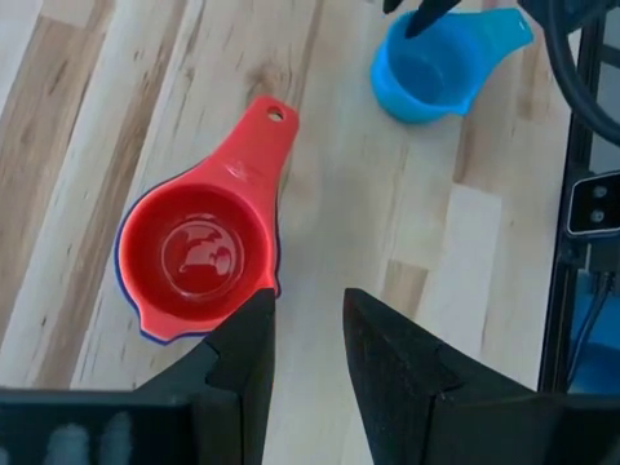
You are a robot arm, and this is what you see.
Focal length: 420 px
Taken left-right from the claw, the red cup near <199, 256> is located fifty-seven millimetres left.
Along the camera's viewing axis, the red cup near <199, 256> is two hundred fifty-four millimetres out.
